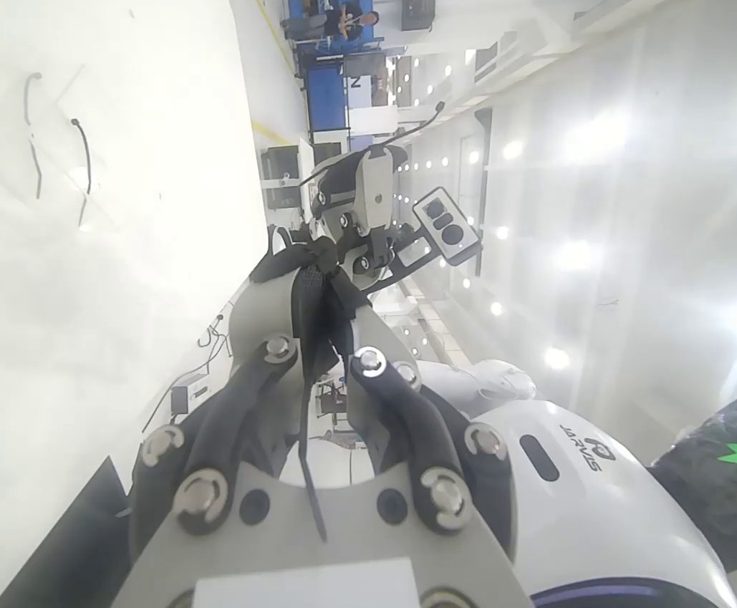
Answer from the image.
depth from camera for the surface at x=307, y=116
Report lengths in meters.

Approximately 5.712 meters.

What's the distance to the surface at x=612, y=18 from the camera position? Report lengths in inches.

Approximately 149.6 inches.

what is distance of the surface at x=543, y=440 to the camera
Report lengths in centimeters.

Approximately 50.2 centimeters.

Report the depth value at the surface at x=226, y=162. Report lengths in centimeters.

Approximately 60.0 centimeters.

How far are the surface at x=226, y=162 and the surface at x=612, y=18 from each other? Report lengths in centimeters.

Approximately 536.0 centimeters.

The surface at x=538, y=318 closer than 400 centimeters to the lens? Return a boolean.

False

